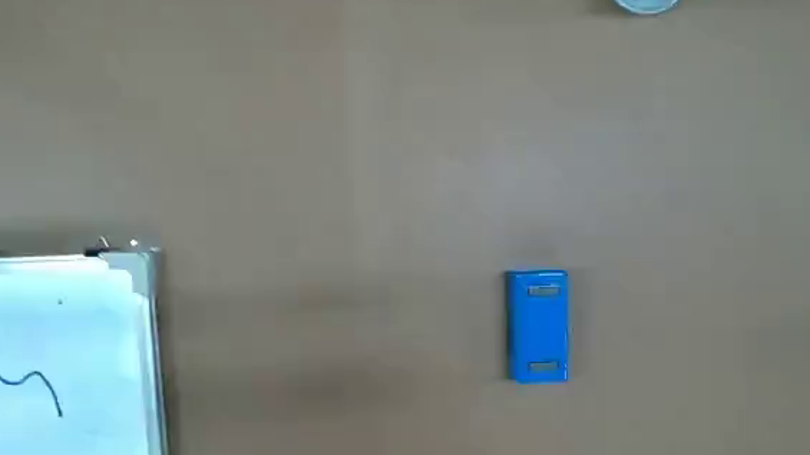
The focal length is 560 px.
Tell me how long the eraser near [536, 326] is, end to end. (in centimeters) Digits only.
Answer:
11.0
